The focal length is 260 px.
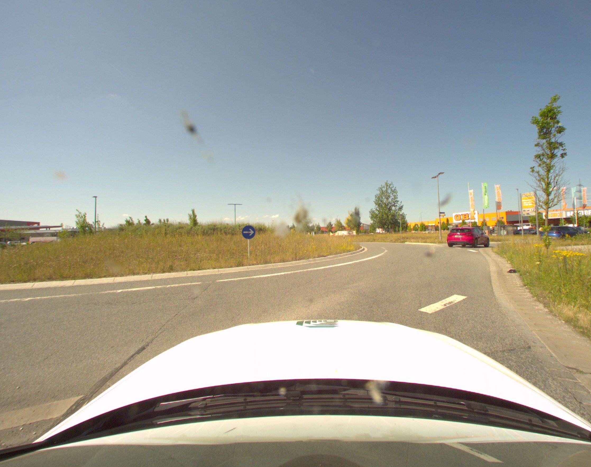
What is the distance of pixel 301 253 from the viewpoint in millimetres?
12504

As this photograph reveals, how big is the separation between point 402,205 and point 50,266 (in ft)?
161

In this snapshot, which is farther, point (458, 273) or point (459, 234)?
point (459, 234)

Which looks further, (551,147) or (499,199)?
(499,199)

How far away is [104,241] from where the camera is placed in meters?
14.8

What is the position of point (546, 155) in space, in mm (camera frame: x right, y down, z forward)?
(9923, -3031, 9335)

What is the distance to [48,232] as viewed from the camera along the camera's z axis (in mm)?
77338

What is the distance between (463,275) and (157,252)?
11777 mm

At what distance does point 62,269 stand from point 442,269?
1240 cm

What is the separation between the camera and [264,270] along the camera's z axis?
929cm

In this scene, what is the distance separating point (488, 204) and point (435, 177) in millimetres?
23480

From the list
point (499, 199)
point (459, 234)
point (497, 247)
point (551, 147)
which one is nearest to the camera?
point (551, 147)

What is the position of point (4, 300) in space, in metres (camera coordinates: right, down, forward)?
(-6.70, 1.52, 6.51)

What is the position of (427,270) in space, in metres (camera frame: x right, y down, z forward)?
(4.23, 1.19, 7.97)

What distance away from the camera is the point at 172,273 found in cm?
878

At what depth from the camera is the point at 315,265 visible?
9978mm

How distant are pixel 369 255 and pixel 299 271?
5.58 metres

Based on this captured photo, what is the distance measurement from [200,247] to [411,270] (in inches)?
387

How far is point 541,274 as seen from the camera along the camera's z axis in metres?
5.85

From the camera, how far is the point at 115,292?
676 centimetres

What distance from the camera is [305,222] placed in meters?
74.4

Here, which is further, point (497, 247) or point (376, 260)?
point (497, 247)

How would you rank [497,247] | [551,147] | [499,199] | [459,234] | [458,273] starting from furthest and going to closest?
[499,199], [459,234], [497,247], [551,147], [458,273]
